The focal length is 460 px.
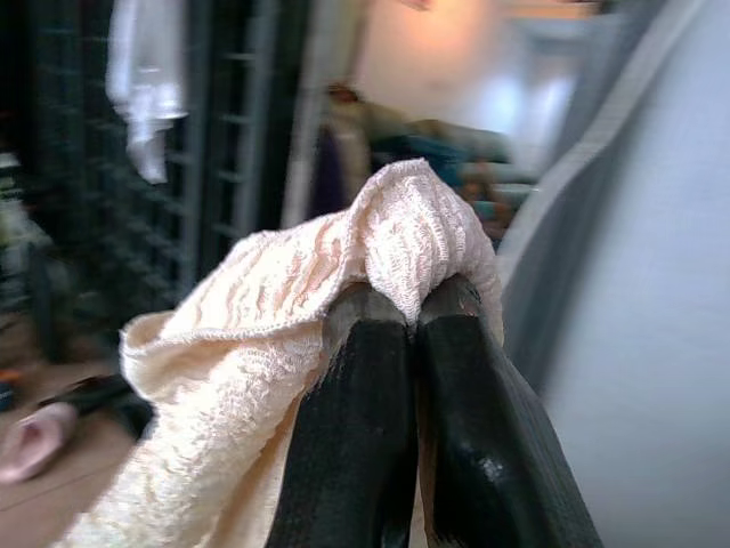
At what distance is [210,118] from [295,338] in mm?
1074

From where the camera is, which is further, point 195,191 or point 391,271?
point 195,191

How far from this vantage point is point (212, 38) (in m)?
0.970

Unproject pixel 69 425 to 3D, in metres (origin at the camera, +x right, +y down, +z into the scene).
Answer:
(-0.688, 0.365, 1.073)

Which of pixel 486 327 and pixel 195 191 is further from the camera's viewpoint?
pixel 195 191

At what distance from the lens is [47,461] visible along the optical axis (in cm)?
99.3

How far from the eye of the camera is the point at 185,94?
106.6 centimetres

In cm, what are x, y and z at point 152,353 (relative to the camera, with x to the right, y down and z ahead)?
(-5.1, 2.0, 11.2)

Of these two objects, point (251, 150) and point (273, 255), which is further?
point (251, 150)

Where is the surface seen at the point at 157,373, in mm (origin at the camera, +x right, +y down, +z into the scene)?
(-50, 26, 112)

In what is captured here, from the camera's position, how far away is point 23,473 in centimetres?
95.0

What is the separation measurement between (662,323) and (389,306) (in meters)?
0.567

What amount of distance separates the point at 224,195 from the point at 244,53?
32.4 centimetres

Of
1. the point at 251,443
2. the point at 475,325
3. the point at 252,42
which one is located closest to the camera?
the point at 475,325

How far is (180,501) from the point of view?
95 mm

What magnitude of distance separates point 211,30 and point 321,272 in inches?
41.23

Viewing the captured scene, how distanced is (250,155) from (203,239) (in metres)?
0.265

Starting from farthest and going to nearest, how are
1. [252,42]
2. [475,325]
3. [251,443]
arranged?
[252,42]
[251,443]
[475,325]

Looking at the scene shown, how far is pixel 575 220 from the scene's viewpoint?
54.9cm

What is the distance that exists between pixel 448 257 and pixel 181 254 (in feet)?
3.915

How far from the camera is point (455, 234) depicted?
8.3cm

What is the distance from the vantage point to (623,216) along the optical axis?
0.532 m

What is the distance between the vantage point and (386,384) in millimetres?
62
